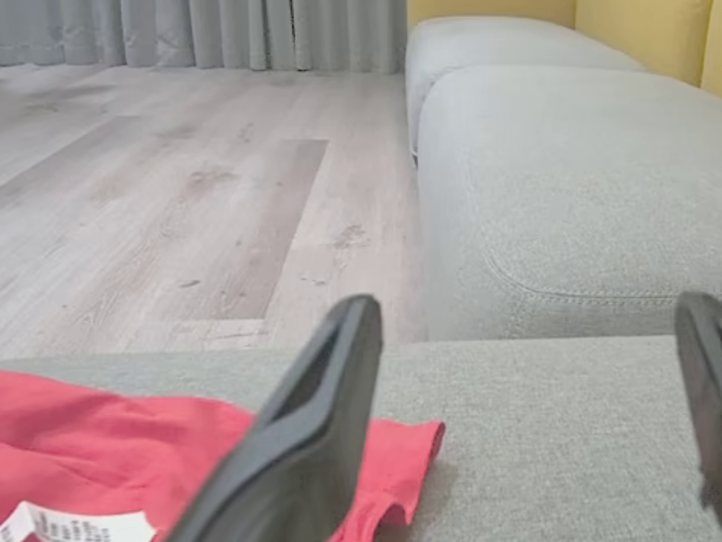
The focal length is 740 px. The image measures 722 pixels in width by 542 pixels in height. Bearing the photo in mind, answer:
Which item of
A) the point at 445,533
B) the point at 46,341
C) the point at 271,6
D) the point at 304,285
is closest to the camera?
the point at 445,533

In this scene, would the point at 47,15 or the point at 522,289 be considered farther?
the point at 47,15

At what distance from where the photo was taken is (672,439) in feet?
1.01

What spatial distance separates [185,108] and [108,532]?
276.9cm

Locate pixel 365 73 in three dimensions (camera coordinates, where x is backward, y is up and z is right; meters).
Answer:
(-3.547, 0.930, 0.030)

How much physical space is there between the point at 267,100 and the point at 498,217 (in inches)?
94.50

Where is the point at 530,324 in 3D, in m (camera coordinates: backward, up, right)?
(-0.575, -0.043, 0.134)

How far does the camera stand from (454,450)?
0.31 m

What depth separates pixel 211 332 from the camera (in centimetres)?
124.5

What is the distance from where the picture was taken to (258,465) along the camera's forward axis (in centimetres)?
7.5

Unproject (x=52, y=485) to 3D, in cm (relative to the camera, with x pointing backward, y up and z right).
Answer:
(-26.8, -7.0, -9.9)

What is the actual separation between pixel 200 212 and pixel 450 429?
4.960 feet

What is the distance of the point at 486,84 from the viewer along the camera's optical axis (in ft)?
4.25

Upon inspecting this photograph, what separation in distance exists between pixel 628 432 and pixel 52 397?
0.23 metres

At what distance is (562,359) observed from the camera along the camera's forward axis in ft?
1.27

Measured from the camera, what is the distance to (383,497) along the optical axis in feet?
0.80

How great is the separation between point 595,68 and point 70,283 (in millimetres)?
1116

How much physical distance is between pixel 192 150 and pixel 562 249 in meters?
1.82

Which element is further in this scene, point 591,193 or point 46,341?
point 46,341

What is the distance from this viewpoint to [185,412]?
12.50 inches

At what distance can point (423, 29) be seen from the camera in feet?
8.15

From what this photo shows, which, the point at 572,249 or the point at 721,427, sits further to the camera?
the point at 572,249

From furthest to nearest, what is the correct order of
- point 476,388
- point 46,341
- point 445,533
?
point 46,341, point 476,388, point 445,533
